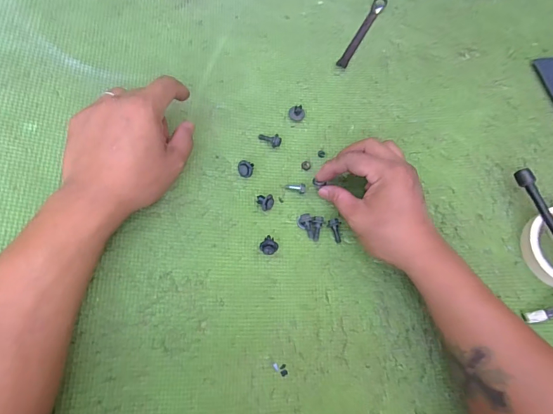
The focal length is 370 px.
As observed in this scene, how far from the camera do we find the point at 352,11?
54.3 centimetres

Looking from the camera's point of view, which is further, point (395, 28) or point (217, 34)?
point (395, 28)

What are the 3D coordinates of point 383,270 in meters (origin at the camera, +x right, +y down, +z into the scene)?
(0.116, 0.069, 0.409)

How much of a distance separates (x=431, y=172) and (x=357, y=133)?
9.9 cm

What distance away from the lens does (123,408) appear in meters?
0.304

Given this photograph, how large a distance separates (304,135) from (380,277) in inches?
7.37

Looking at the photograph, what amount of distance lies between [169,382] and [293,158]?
27.1 cm

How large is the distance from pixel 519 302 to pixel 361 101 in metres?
0.291

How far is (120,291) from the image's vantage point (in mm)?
329

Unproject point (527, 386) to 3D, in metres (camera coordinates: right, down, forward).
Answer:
(0.191, 0.138, 0.289)

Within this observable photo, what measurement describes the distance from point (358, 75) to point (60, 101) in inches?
13.99

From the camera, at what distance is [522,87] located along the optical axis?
0.505m

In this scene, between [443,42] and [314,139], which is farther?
[443,42]

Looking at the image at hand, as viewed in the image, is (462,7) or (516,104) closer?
(516,104)

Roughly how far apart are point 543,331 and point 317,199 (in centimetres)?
26.7

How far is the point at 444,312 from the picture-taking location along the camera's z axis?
13.38 inches

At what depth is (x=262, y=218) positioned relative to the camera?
0.406 metres

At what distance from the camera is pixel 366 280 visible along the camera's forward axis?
40.2 cm

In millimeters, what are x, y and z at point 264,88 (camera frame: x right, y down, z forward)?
(-15, -147, 469)

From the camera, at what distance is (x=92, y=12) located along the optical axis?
41.0 centimetres

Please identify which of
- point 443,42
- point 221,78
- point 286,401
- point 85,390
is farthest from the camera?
point 443,42

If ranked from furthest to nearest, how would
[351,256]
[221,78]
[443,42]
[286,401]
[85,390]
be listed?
[443,42] > [221,78] > [351,256] > [286,401] > [85,390]

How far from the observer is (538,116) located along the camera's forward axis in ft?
1.600
